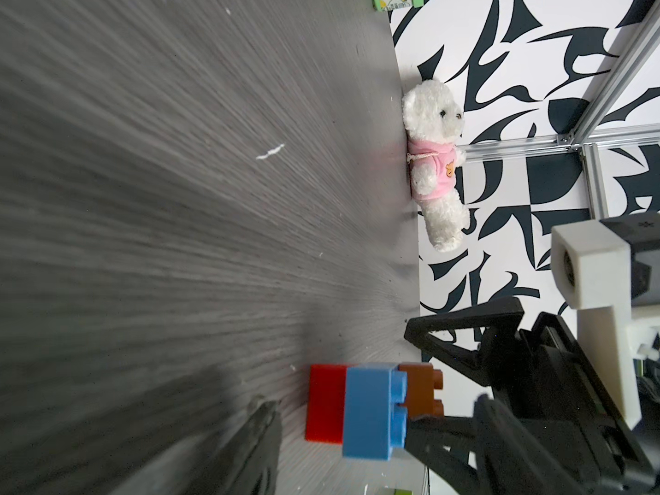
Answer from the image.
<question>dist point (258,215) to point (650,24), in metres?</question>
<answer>Around 0.679 metres.</answer>
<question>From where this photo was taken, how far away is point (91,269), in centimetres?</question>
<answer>Around 6.4 centimetres.</answer>
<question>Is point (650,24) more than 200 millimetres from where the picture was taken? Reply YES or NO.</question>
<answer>YES.</answer>
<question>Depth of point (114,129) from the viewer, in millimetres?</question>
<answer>Around 68 millimetres.</answer>
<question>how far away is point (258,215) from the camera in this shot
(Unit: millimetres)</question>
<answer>Around 113 millimetres.</answer>
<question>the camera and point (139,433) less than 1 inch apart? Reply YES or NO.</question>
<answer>NO.</answer>
